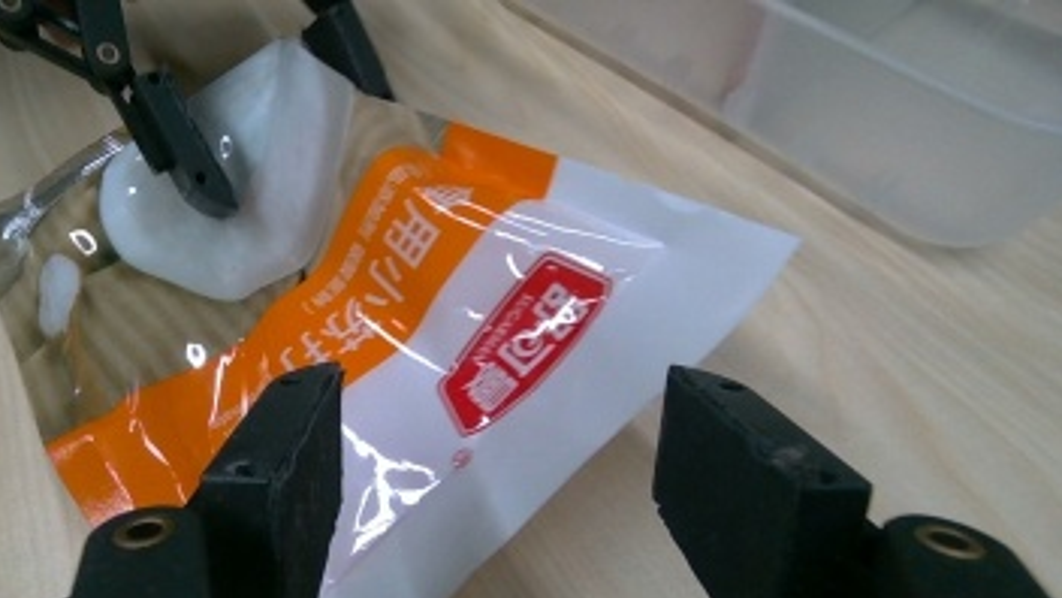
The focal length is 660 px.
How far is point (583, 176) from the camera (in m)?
0.154
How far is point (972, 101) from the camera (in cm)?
15.2
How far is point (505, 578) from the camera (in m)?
0.152
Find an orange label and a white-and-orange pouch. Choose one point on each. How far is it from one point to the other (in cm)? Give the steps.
Orange label: at (167, 436), depth: about 16.3 cm
White-and-orange pouch: at (505, 282), depth: about 15.6 cm
Difference in the image plane: about 9.1 cm
Depth difference = 16.3 - 15.6 = 0.7 cm
Total distance = sqrt(difference in the image plane^2 + depth difference^2) = sqrt(9.1^2 + 0.7^2) = 9.1 cm
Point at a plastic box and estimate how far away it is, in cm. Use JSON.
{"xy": [906, 98], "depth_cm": 16.3}
